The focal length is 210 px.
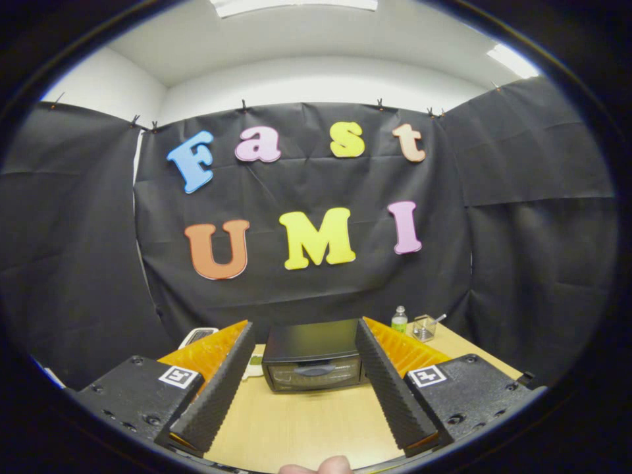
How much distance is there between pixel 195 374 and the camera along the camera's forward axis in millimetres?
59

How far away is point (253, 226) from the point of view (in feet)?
3.09

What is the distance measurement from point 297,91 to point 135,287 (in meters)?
1.55

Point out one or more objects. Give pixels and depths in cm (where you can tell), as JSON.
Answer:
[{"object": "green label", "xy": [399, 319], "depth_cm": 70.2}, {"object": "wooden table", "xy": [301, 422]}, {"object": "utensil", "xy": [424, 326], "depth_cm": 73.3}, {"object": "black toaster oven", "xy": [311, 356], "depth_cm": 48.7}]

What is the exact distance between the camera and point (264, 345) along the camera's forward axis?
843mm

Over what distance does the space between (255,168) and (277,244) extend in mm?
437

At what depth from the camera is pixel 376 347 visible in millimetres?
101

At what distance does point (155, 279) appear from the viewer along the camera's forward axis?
2.633 ft

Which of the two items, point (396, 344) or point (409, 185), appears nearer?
point (396, 344)

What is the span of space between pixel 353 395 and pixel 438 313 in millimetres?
847

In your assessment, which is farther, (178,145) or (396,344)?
(178,145)

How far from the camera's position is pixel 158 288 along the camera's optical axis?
808mm

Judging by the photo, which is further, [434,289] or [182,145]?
[434,289]

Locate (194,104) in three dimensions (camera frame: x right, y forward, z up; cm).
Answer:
(-76.6, 91.8, 99.3)

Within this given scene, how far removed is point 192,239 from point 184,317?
46.2cm

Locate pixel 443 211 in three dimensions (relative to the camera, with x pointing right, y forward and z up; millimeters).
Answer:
(750, 1075, 173)

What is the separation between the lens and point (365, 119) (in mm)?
1062

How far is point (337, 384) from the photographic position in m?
0.49
